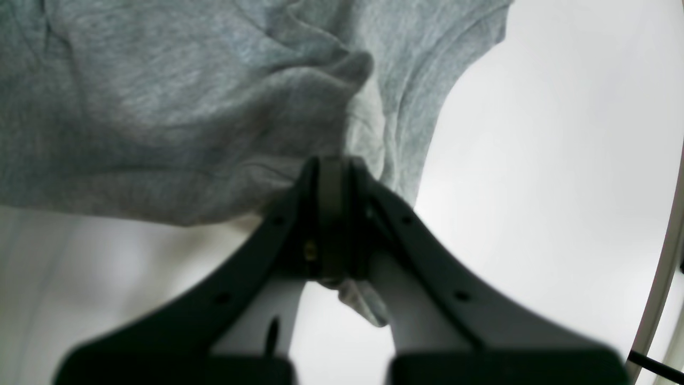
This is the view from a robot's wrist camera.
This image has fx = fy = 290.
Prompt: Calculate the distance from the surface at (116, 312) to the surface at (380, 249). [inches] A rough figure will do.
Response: 6 inches

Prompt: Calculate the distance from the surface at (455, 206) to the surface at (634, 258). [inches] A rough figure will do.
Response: 10 inches

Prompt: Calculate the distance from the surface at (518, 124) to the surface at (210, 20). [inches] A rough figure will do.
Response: 9 inches

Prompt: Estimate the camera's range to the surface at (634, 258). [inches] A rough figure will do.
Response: 12 inches

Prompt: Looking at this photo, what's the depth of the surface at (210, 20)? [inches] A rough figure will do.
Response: 5 inches

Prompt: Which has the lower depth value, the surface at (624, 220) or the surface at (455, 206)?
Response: the surface at (455, 206)

